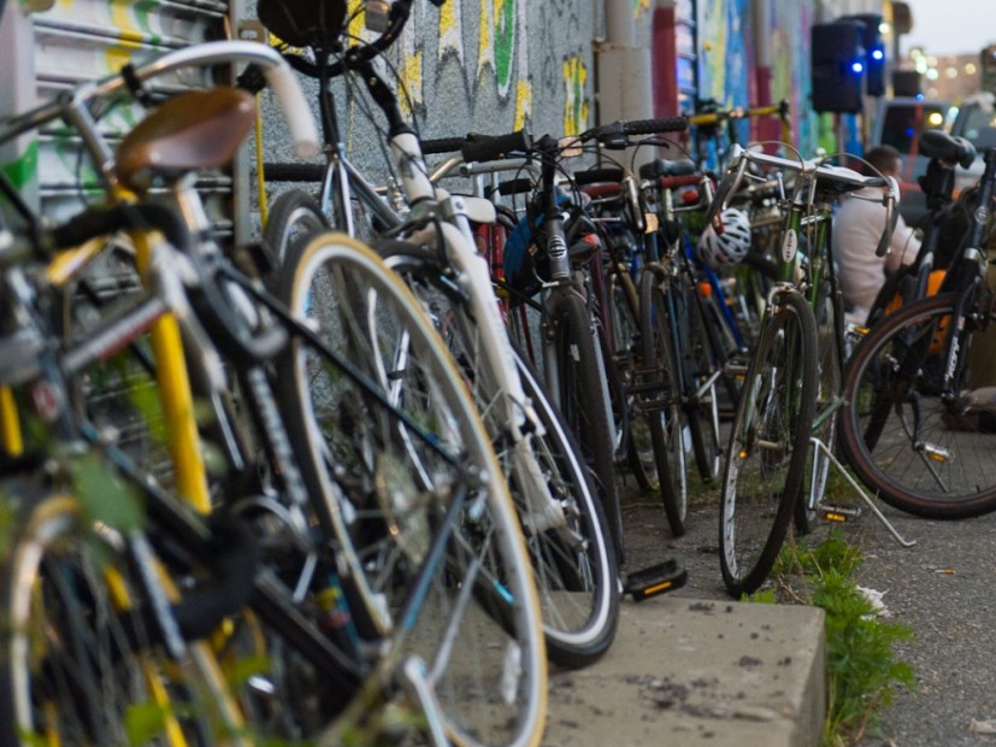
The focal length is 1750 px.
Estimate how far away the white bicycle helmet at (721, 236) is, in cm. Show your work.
Edge pixels: (724, 209), (724, 271)
True size ≈ 20.6 cm
Apparent size = 271 - 209 = 62 px
Distance from the camera = focal length * true size / apparent size = 1750 * 20.6 / 62 = 581.5 cm
